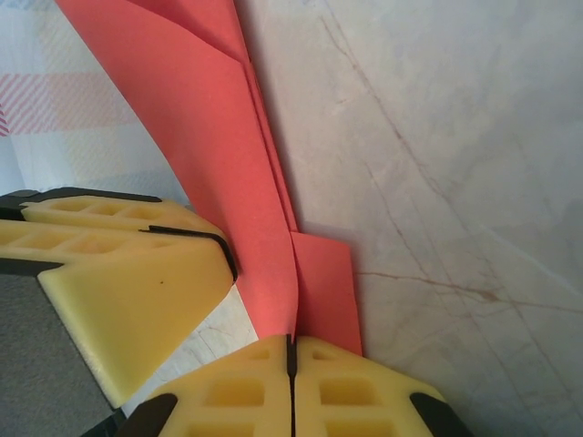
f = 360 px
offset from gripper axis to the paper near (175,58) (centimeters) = left 3.0, up 6.9
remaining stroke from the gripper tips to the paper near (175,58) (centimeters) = 3.0
